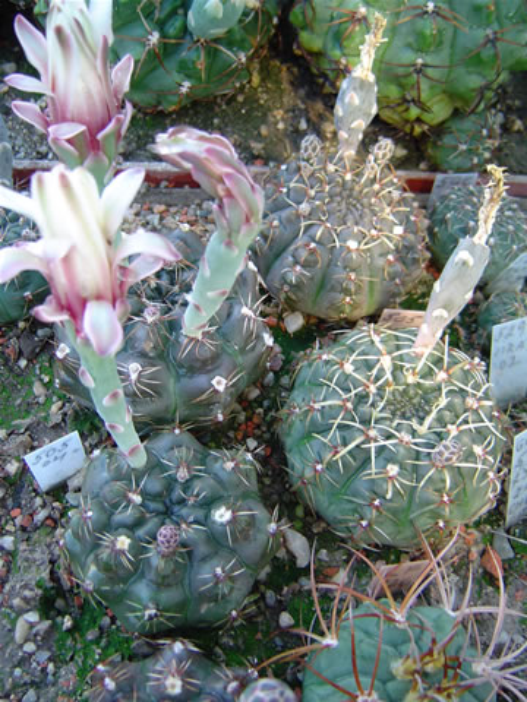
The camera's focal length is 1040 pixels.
[request] 10cm wide hole, the gymnocalycium schroederianum at x=401, y=419 pass or not
A) No
B) Yes
[reply] B)
[request] How far does the cactus in background at x=341, y=220 extend at its longest?
A) 20.1cm
B) 5.2cm
C) 2.7cm
D) 10.3cm
[reply] D)
[request] Quick one: is the cactus seedling at x=170, y=534 under 10cm wide?
A) Yes
B) No
[reply] A)
[request] Work out how long the flower stem at x=109, y=398 is.
A) 6.3cm
B) 1.4cm
C) 2.3cm
D) 3.8cm
[reply] D)
[request] Depth to the cactus seedling at x=170, y=534, please.
A) 57.6cm
B) 12.8cm
C) 27.1cm
D) 122.1cm
[reply] C)
[request] Set the gripper width for the pink striped petal at x=32, y=44: how wide is it?
[reply] 0.6cm
